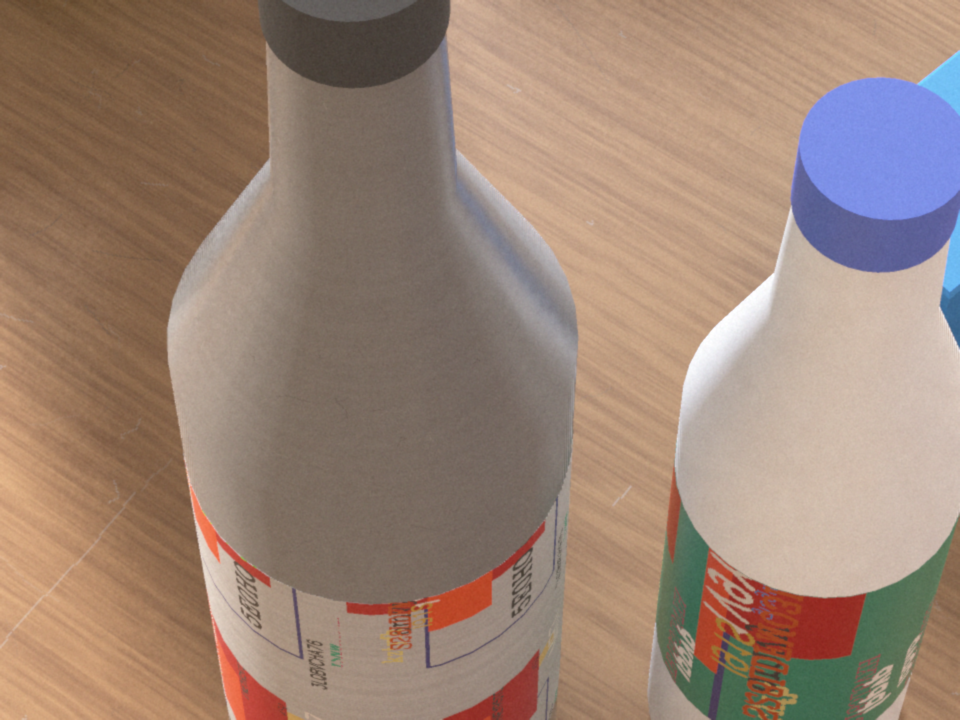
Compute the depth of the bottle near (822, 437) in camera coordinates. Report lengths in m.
about 0.574 metres
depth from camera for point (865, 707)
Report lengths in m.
about 0.667 metres
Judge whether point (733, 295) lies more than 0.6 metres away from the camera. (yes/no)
yes
